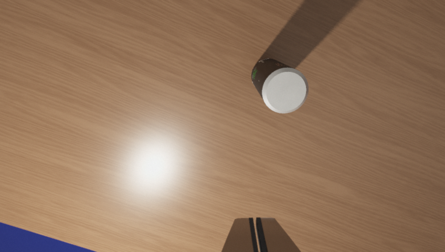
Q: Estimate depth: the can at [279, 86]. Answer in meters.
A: Roughly 0.285 m
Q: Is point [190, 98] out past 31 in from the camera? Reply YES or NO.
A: NO
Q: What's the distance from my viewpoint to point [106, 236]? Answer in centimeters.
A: Roughly 52.6 cm
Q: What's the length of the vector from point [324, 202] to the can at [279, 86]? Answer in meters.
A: Roughly 0.316 m
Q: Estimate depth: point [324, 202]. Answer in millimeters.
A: Roughly 494 mm
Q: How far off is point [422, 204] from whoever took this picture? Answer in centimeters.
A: Roughly 49.4 cm
